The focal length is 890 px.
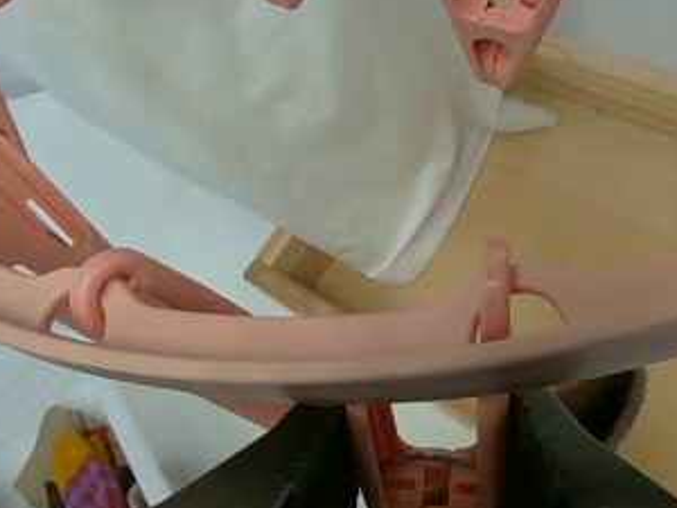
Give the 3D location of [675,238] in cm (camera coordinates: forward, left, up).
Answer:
(50.0, -19.8, 0.9)

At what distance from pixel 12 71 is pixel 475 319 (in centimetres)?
92.5

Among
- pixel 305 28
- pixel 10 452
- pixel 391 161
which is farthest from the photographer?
pixel 10 452

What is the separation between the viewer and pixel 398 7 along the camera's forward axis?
19.29 inches

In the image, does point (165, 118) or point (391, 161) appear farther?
point (391, 161)

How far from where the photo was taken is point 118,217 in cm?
78.4

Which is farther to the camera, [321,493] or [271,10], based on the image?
[271,10]

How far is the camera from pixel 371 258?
22.52 inches

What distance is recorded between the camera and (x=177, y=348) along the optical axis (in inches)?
4.46

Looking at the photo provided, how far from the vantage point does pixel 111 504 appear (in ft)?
1.921

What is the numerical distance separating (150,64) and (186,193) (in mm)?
300

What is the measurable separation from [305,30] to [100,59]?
10.5 centimetres

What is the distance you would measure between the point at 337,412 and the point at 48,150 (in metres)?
0.830

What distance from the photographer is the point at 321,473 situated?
0.101 m

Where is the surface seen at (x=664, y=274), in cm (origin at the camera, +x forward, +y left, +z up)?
(9.0, -3.4, -0.2)

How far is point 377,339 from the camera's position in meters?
0.104

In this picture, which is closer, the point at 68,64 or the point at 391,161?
the point at 68,64

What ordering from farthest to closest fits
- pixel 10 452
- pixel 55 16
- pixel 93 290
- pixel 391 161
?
pixel 10 452
pixel 391 161
pixel 55 16
pixel 93 290

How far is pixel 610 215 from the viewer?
1.741 feet

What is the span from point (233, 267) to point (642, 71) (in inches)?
13.08

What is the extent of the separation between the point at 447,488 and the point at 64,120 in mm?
838

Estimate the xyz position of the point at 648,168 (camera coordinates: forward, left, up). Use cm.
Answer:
(53.0, -19.2, 5.3)

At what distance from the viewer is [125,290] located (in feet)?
0.404
